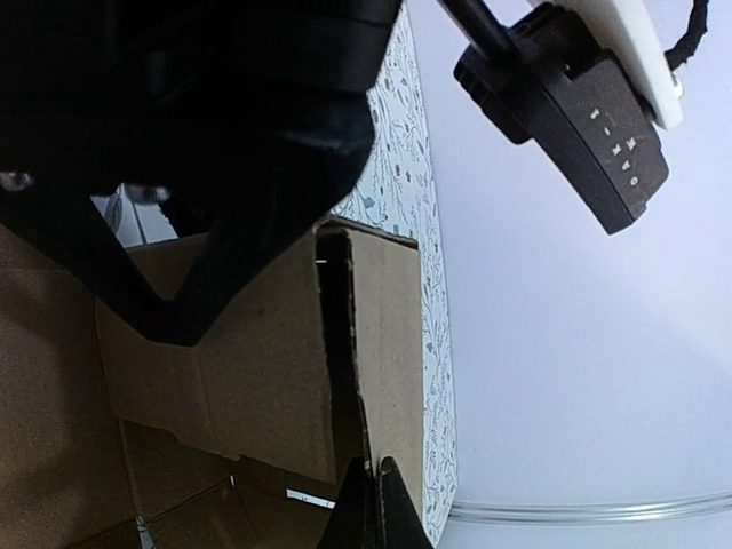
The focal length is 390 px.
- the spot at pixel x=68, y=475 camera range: 12 cm.
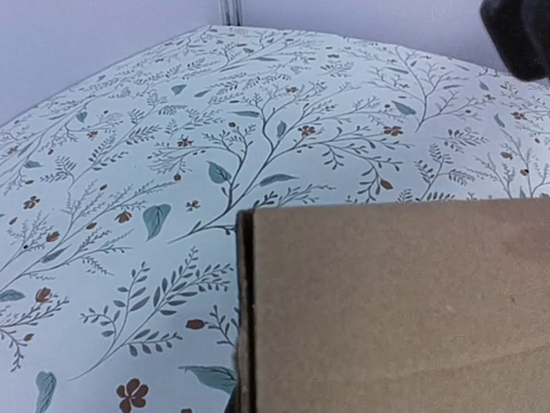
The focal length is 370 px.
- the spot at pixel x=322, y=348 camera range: 5 cm.
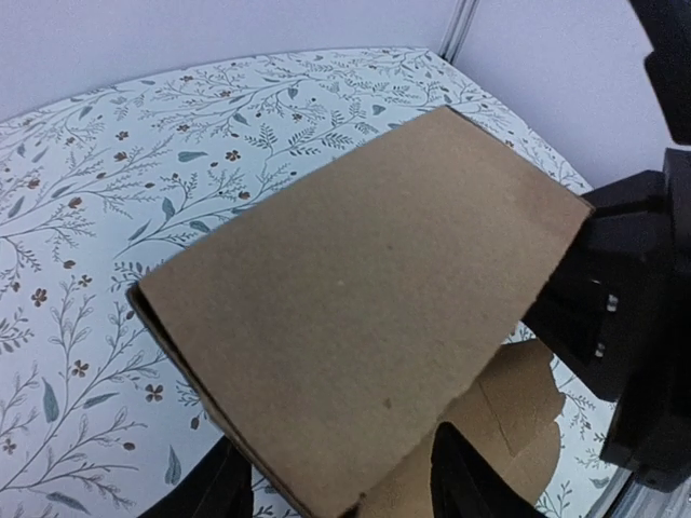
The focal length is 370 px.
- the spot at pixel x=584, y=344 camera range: 10 cm.
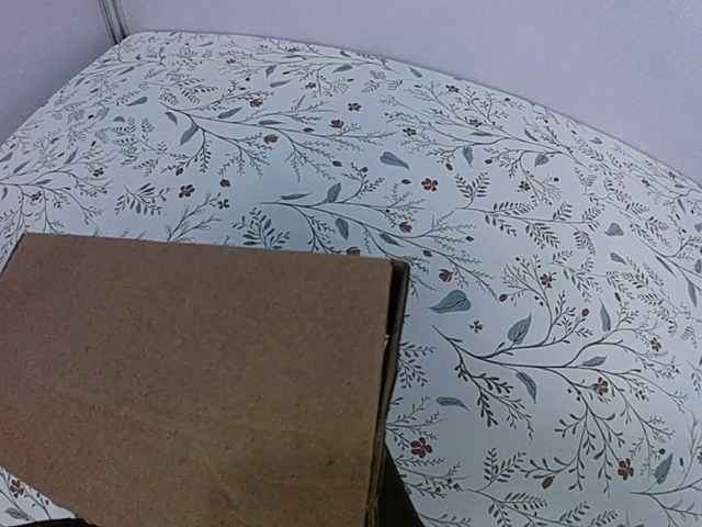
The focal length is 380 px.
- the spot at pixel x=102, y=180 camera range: 34 cm.
